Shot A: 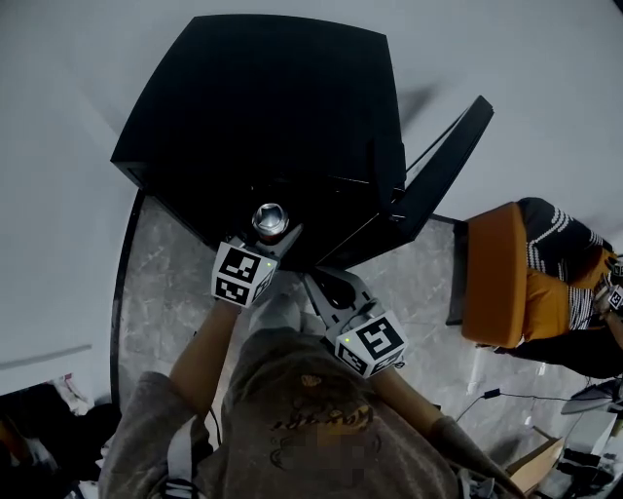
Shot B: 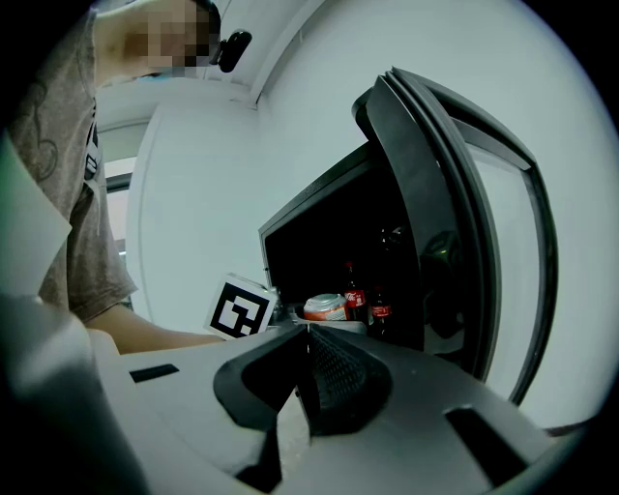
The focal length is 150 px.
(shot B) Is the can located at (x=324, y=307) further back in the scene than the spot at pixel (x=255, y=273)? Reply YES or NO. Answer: NO
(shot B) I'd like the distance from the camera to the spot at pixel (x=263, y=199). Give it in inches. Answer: 40 inches
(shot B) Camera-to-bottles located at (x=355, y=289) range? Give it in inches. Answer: 15 inches
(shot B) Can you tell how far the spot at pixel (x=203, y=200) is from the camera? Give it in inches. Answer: 31 inches
